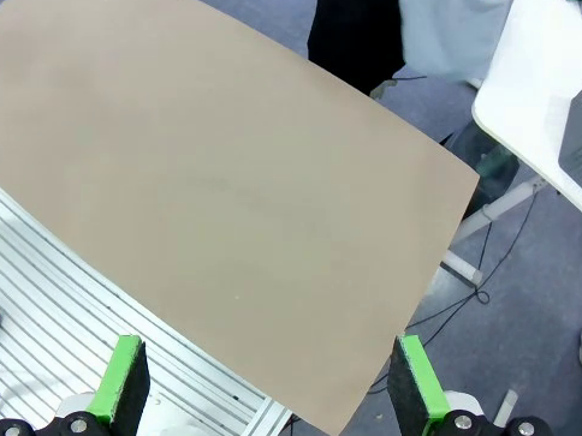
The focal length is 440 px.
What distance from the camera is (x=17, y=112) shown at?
75.6 centimetres

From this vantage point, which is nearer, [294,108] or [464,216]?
[294,108]

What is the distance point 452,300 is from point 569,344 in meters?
0.72

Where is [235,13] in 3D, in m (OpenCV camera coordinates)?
(-0.269, -1.045, 2.045)

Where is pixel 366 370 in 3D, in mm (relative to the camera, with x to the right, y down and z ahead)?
(130, 257, 702)

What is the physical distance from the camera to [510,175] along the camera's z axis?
142.4 cm

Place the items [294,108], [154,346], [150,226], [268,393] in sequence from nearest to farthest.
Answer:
[268,393] < [150,226] < [154,346] < [294,108]

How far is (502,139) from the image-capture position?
926mm

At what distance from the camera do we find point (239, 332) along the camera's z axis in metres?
0.69

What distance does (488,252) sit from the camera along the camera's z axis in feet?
5.92

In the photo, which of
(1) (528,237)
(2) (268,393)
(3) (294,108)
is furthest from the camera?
(1) (528,237)

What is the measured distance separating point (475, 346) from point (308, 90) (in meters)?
1.34

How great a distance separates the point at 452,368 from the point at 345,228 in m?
1.16

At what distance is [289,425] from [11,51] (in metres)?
1.48

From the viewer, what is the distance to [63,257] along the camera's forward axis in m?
0.81

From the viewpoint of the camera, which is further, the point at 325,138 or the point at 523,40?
the point at 523,40

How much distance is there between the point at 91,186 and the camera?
73.1 cm

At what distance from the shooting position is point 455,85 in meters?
2.11

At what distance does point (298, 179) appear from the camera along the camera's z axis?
2.615 ft

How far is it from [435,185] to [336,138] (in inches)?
8.72

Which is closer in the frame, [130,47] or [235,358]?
[235,358]

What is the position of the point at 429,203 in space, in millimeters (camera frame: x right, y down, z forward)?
(273, -29, 827)

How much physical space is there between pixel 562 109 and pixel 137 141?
106.0 cm
